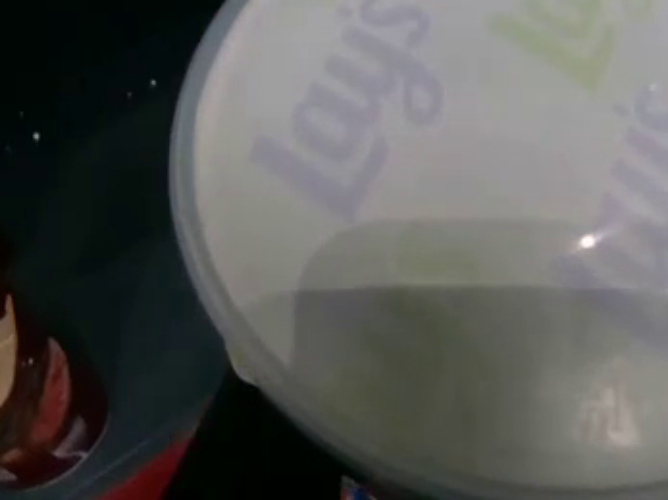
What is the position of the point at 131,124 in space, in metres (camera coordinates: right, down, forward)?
(-0.156, -0.099, 0.517)

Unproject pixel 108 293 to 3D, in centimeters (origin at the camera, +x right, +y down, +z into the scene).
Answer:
(-13.2, 2.6, 39.5)

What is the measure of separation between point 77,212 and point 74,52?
13.0cm

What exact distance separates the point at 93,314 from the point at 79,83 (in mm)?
210

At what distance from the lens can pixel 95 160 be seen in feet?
1.61

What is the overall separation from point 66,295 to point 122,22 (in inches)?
8.89

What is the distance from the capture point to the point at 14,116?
494 millimetres

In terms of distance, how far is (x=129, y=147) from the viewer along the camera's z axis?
49.5 centimetres

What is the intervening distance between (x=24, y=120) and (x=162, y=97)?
101 millimetres

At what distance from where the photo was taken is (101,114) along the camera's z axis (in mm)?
520

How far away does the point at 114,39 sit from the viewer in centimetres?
50.3

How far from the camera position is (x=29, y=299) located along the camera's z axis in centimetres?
40.3

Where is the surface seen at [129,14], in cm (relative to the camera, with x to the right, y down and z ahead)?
(-15.3, -18.1, 50.0)

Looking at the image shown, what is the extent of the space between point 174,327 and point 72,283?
8.2 cm

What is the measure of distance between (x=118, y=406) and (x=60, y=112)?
267mm

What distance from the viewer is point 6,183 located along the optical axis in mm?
488

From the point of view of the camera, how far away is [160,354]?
1.176 ft

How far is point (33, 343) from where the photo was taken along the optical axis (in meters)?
0.28
